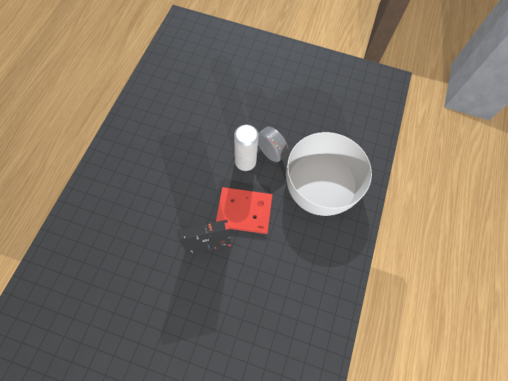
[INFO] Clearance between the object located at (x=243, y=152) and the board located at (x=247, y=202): 2.2 inches
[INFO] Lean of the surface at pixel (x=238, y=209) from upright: 90 deg
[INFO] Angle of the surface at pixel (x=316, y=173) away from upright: 90 deg
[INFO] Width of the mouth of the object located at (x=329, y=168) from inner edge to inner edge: 7.4 inches
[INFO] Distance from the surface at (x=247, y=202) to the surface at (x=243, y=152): 4.9 inches
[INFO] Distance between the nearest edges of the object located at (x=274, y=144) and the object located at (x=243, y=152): 0.9 inches
